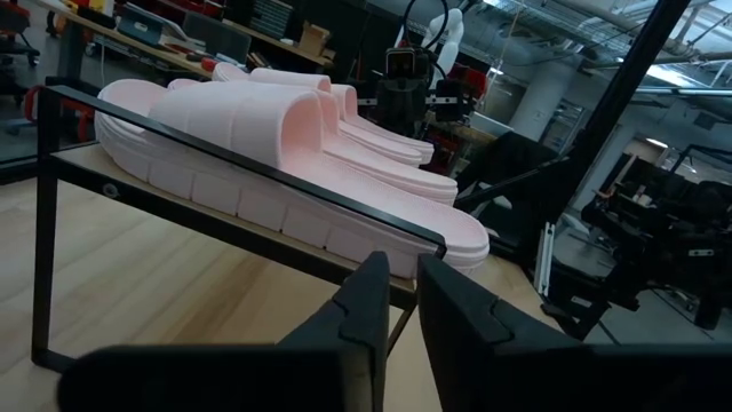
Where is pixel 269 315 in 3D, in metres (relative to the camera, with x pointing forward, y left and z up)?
(0.358, 0.096, -0.102)

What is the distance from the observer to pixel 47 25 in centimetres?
290.4

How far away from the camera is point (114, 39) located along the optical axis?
1962 millimetres

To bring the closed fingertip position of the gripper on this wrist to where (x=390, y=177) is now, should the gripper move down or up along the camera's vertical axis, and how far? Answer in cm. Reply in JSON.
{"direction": "up", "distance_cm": 4.4}

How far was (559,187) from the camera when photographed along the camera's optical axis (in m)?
0.740

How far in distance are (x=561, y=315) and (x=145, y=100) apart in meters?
0.654

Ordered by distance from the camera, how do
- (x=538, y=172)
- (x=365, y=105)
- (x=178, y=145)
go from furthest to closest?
(x=538, y=172)
(x=365, y=105)
(x=178, y=145)

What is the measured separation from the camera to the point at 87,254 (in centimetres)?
33.7

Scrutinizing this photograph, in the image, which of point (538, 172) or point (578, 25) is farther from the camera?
point (578, 25)

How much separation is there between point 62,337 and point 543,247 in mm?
756

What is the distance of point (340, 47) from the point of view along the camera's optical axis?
4919 millimetres

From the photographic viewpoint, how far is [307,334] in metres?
0.062

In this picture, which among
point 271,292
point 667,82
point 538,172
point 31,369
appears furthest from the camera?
point 667,82

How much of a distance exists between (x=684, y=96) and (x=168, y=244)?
573.9 cm

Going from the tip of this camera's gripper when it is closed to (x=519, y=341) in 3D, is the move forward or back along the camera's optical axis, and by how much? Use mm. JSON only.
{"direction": "back", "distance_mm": 50}

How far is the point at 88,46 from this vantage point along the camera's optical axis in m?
2.563

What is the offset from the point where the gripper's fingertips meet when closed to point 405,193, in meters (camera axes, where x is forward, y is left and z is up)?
(0.149, -0.016, 0.030)

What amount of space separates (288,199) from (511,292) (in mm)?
558

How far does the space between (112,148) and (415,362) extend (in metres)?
0.323

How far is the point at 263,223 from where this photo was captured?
0.206 meters

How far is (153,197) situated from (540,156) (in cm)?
247.1

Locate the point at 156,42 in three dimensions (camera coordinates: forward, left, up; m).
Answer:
(2.015, 1.165, 0.915)

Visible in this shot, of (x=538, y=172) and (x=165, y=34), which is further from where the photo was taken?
(x=165, y=34)

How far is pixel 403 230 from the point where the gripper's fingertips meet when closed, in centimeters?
8.5

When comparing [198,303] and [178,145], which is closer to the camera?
[178,145]

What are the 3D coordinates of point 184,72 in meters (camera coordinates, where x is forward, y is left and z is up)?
(2.337, 1.167, 0.870)

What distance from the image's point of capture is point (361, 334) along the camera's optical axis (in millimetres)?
62
